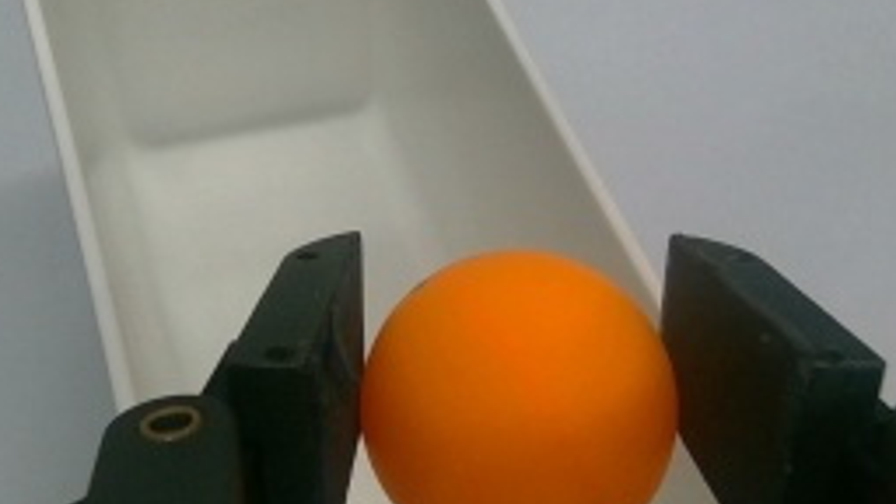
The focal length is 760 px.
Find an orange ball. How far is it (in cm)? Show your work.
Location: (516, 397)
Opposite edges: (362, 409), (673, 409)
Size in the image = 673 - 362 = 311 px
True size ≈ 3.7 cm
Depth = focal length × true size / size in the image = 760 × 3.7 / 311 = 9.0 cm
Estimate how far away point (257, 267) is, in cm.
24.2
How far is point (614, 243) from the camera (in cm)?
14.6
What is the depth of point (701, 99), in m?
0.30
